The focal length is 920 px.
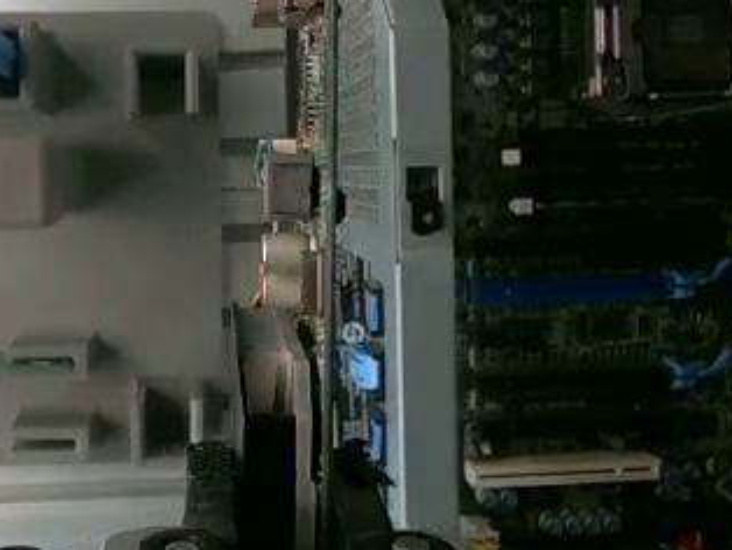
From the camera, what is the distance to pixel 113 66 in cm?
40.3

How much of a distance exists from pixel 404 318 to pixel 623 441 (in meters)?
0.209

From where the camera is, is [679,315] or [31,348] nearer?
[31,348]

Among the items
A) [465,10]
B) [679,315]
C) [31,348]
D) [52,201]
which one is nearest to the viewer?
[52,201]

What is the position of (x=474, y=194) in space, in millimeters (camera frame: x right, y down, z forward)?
(48, -37, 423)

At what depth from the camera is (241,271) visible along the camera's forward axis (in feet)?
1.405

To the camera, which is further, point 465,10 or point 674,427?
point 674,427

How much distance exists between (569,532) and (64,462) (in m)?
0.231

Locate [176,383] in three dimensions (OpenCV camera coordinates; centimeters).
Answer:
(-8.8, 5.0, 42.3)

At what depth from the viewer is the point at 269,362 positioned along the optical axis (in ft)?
0.484

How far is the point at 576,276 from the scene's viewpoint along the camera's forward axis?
435 millimetres

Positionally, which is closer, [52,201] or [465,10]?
[52,201]

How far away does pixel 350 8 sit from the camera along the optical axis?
12.89 inches

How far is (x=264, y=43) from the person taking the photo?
41.7 centimetres

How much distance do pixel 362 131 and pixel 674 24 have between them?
0.622ft

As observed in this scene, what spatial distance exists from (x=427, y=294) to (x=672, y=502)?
23.7cm

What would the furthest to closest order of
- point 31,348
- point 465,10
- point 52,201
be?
point 465,10 > point 31,348 > point 52,201

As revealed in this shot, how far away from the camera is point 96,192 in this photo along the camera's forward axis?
1.339ft

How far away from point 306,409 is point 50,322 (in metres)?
0.305

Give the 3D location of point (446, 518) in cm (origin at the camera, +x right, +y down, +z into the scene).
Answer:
(2.2, 7.0, 27.8)

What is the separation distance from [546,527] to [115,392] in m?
0.207

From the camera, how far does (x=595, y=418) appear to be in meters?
0.445

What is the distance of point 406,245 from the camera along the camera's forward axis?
0.878 ft
